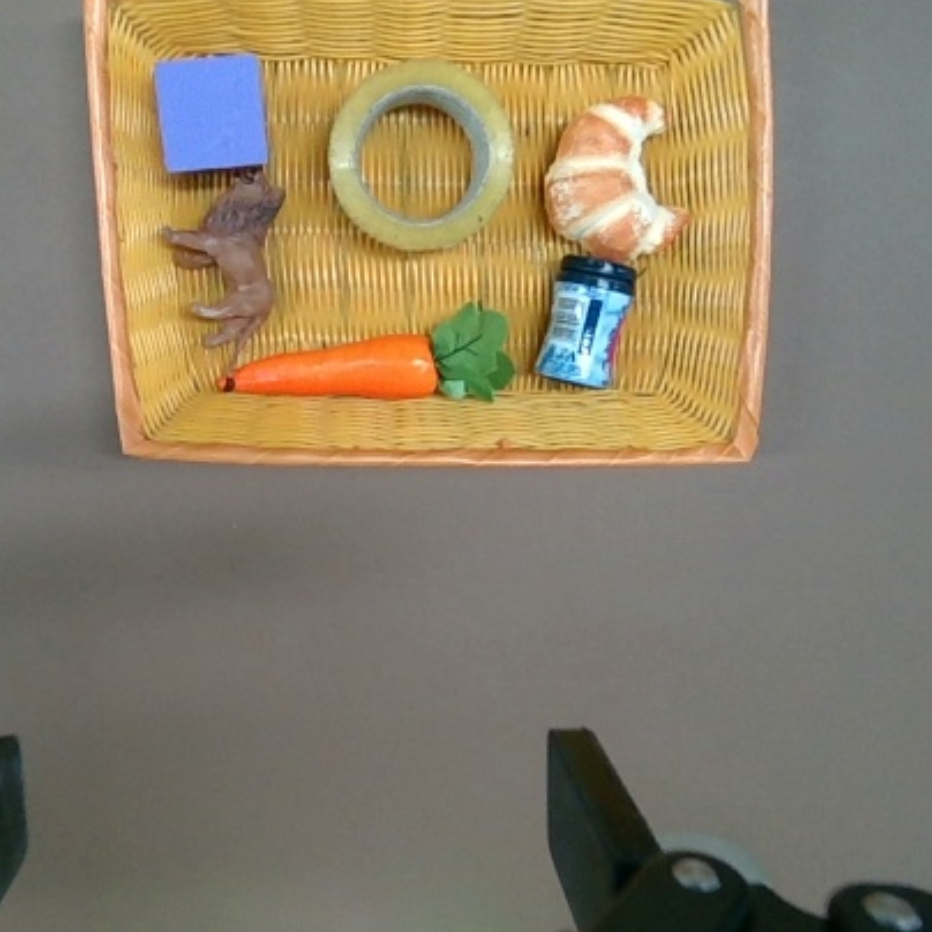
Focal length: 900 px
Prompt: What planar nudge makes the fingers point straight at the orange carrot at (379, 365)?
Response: right by 36 mm, then up by 47 mm

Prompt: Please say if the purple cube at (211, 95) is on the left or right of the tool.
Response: left

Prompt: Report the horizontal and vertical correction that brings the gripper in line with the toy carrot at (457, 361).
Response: right by 86 mm, then up by 50 mm

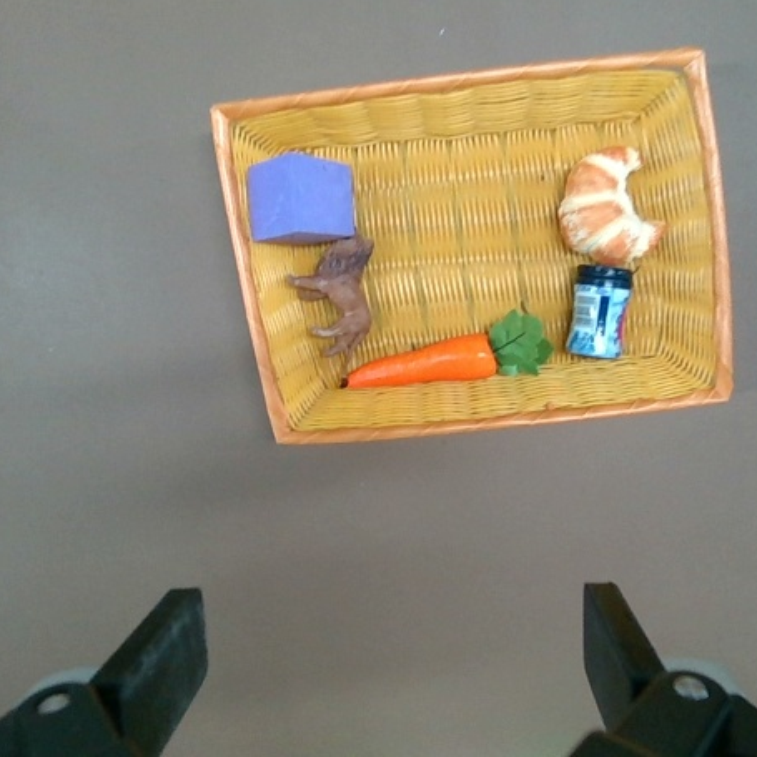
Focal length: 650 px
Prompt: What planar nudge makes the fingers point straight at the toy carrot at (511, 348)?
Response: right by 78 mm, then up by 23 mm

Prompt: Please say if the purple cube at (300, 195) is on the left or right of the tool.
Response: left

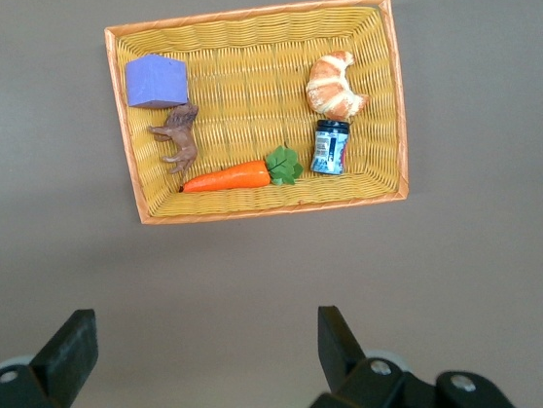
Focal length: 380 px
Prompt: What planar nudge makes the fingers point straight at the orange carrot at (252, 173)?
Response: right by 43 mm, then up by 16 mm

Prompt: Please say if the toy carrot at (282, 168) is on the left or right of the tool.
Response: right

